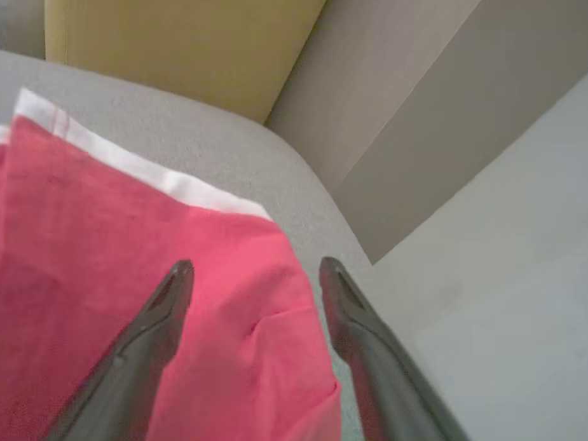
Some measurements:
Is it the spot at pixel (452, 244) or the spot at pixel (131, 30) that's closer to the camera?
the spot at pixel (131, 30)
Tell me the distance from the camera to the spot at pixel (416, 291). Round it.
60 cm
Measure how far the spot at pixel (452, 244) and the spot at pixel (566, 295) are from each other. Round it.
16 cm
Estimate depth: the spot at pixel (393, 61). Round it.
37 cm
camera to the spot at pixel (271, 119) longer than camera to the spot at pixel (334, 114)?
yes
What's the depth to the spot at pixel (566, 295)? Round it.
44 cm
How far apart, point to point, are the spot at pixel (131, 30) and the spot at pixel (271, 119)? Round it.
24 cm
